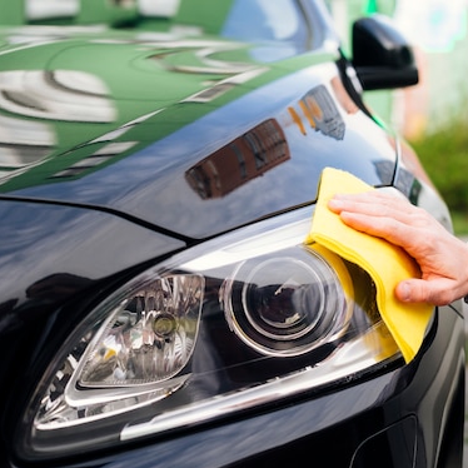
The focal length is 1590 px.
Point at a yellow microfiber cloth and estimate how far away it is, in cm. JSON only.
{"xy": [371, 260], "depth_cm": 184.5}
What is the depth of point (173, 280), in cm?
180.6
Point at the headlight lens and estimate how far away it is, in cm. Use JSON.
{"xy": [208, 342], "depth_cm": 180.8}
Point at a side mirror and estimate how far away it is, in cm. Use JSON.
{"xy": [382, 55], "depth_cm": 310.0}
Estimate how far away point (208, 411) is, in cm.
176.5
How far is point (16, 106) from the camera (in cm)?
205.5
